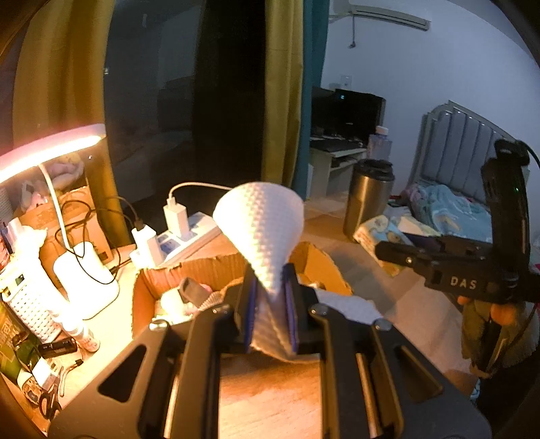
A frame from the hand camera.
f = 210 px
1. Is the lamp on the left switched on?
Yes, the lamp on the left is lit.
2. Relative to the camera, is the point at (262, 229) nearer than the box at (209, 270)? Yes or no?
Yes.
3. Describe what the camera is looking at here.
It's an indoor room with a light wood tabletop in front, holding an open cardboard box with assorted items in it, a lit lamp and some white plugs and cables. Black gripper hardware shows at the bottom and on the right. Behind are a dark window with yellowish curtains, a monitor on a desk and a bed.
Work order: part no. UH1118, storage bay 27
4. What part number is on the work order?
The part number is UH1118.
